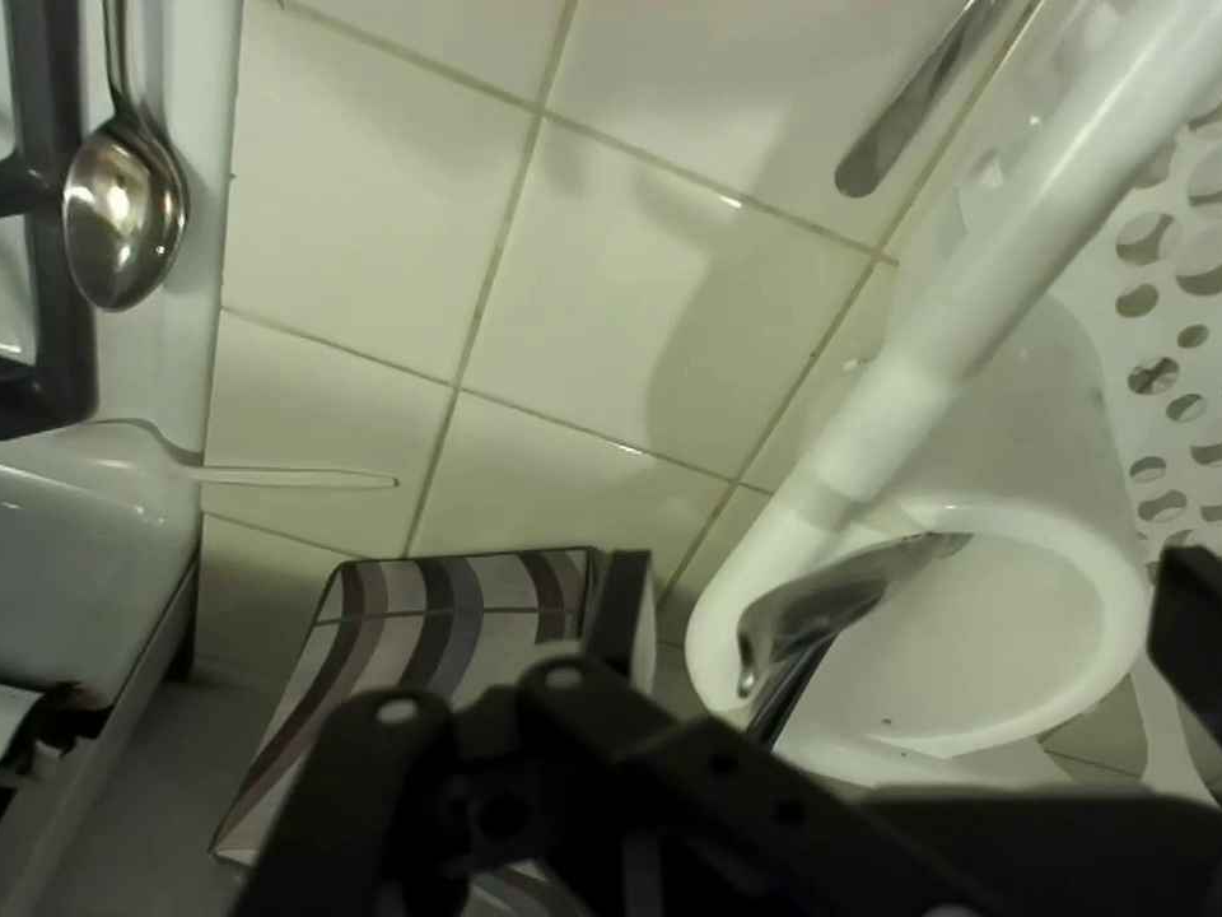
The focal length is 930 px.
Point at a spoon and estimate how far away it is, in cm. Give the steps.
Location: (125, 205)
Endpoints: (75, 155), (175, 155)
Apparent size = 175 - 75 = 100 px
Actual size ≈ 2.9 cm
Depth = focal length * actual size / apparent size = 930 * 2.9 / 100 = 27.0 cm
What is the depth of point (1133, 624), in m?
0.25
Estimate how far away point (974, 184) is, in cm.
26.5
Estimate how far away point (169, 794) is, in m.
0.44
